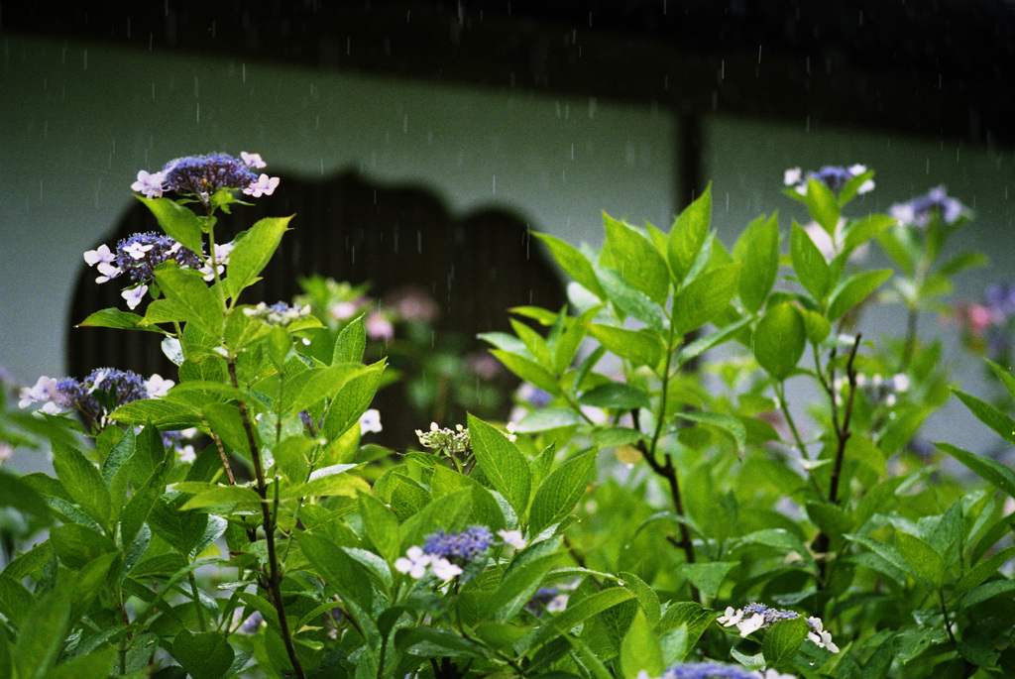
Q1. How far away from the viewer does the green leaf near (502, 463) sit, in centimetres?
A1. about 123.4 centimetres

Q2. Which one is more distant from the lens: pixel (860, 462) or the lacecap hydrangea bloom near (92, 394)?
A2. pixel (860, 462)

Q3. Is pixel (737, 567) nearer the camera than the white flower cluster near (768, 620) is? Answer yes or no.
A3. no

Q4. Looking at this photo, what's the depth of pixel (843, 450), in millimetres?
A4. about 1660 millimetres

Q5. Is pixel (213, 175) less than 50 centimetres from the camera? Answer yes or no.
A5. no

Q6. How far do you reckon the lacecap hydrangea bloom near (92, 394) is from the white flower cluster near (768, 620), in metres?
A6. about 0.681 metres

